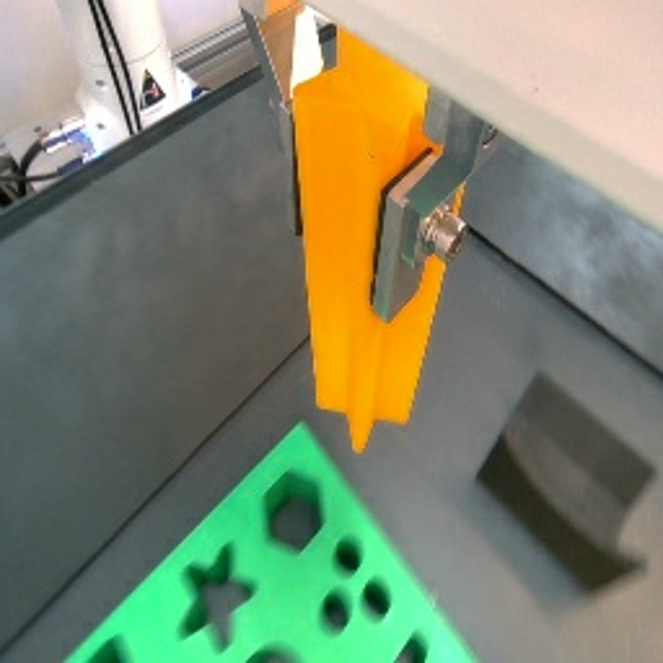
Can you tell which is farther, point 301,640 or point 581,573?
point 581,573

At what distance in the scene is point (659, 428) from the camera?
427mm

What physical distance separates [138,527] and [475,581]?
1.019ft

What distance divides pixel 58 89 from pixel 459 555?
2.978 feet

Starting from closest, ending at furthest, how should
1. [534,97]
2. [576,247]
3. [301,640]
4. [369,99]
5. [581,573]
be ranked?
[534,97], [369,99], [301,640], [581,573], [576,247]

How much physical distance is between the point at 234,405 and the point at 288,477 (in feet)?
0.325

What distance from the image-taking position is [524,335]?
1.584 feet

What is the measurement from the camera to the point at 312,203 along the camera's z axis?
0.143 meters

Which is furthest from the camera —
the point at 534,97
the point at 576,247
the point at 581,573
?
the point at 576,247

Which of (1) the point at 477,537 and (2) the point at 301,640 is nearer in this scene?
(2) the point at 301,640

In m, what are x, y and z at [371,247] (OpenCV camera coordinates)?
(0.017, -0.023, 0.145)

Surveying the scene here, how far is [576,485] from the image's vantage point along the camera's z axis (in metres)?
0.391

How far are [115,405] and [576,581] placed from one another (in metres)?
0.428

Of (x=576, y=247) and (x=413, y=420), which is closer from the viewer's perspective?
(x=413, y=420)

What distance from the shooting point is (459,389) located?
1.469 feet

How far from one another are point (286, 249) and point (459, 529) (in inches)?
10.94

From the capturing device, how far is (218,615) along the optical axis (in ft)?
1.117

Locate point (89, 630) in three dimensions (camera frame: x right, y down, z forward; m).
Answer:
(-0.198, 0.188, 0.339)

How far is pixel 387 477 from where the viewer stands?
0.402 metres

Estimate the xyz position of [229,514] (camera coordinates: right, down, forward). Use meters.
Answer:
(-0.078, 0.112, 0.335)

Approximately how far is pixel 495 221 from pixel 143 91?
0.472m

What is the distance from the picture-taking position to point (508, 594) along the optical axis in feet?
1.161

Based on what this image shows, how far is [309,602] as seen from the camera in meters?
0.305
